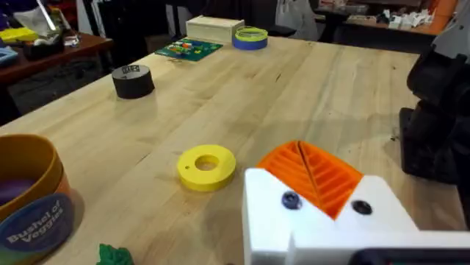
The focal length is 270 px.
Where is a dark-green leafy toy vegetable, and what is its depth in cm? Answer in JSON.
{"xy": [108, 253], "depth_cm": 27.7}
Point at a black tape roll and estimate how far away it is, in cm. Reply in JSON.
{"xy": [133, 81], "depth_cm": 59.5}
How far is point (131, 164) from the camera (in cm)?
43.1
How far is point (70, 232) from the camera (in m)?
0.331
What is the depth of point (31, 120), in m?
0.544
